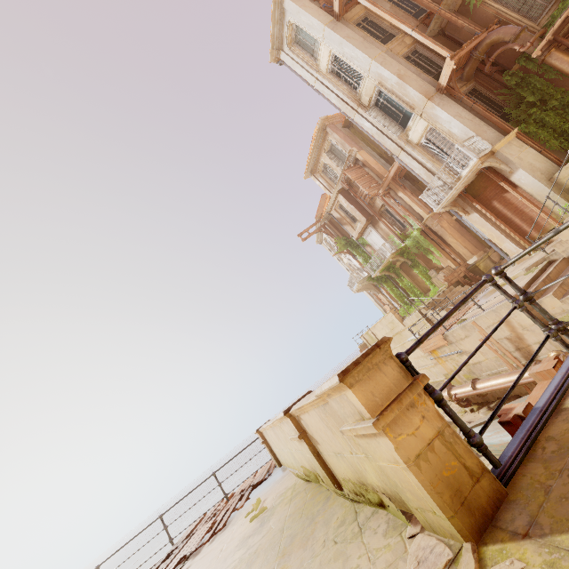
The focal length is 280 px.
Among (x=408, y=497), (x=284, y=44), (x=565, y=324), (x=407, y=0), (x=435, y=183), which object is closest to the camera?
(x=408, y=497)

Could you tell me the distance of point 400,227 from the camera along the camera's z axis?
23859 mm

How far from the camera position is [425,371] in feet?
67.9

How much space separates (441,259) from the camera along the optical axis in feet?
70.3

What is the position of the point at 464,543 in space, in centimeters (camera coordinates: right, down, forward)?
(105, 152, 167)

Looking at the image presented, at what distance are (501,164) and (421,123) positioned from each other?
15.1 feet

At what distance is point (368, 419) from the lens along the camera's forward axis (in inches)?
76.2

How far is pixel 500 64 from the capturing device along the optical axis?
12805 millimetres

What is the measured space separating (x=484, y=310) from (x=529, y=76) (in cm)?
1033

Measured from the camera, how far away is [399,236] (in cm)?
2386

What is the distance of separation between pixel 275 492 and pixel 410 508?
492cm

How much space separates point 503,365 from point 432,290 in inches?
515

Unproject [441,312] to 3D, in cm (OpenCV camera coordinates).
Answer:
(909, 162, 1648)

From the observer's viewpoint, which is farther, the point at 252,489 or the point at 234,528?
the point at 252,489

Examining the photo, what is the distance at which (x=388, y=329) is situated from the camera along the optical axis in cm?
2264

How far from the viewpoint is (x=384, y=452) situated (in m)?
1.98

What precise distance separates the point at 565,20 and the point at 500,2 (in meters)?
2.88

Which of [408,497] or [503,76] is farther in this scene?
[503,76]

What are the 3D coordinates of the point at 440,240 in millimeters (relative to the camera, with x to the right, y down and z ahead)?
(11526, -3251, 21016)

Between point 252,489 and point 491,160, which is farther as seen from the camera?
point 491,160

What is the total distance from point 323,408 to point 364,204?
2462 centimetres

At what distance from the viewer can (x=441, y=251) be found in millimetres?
21250

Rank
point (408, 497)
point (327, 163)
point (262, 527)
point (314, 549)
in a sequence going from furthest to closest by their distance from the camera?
point (327, 163) > point (262, 527) > point (314, 549) > point (408, 497)
